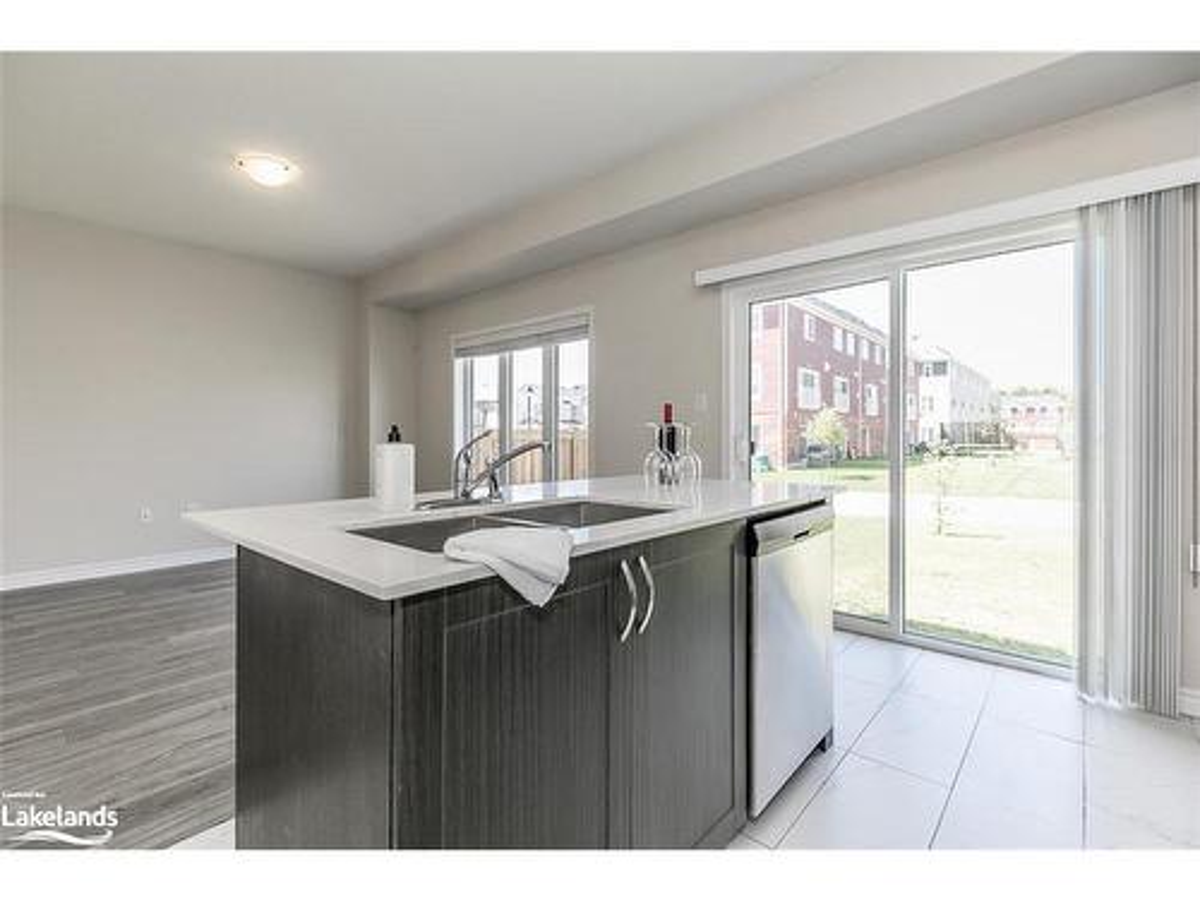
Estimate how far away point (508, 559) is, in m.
0.880
